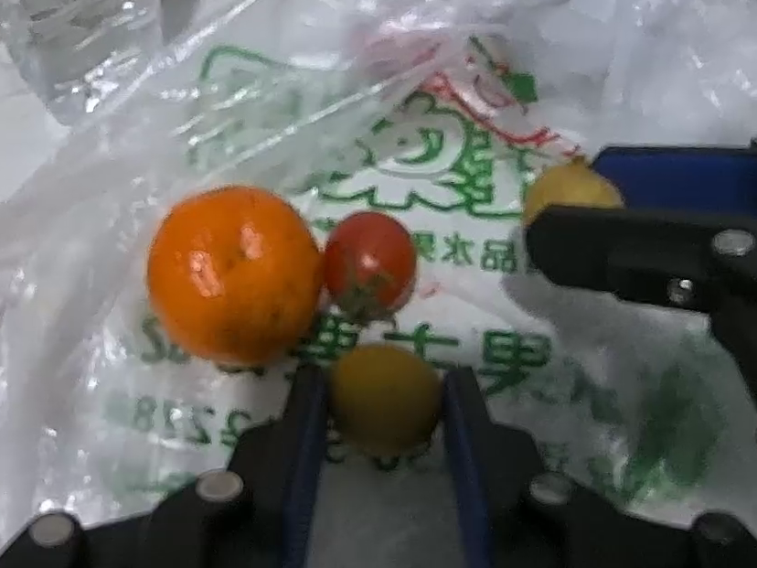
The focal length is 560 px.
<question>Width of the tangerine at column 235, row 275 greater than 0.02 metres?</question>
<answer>yep</answer>
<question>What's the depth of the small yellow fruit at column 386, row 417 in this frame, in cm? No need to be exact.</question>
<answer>Maybe 11 centimetres.</answer>
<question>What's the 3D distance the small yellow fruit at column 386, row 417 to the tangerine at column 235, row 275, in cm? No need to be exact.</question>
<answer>I get 5 centimetres.</answer>
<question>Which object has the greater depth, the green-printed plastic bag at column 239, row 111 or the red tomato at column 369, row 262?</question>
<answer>The green-printed plastic bag, it's more distant.</answer>
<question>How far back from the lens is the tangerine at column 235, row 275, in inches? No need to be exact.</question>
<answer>Maybe 5 inches.</answer>
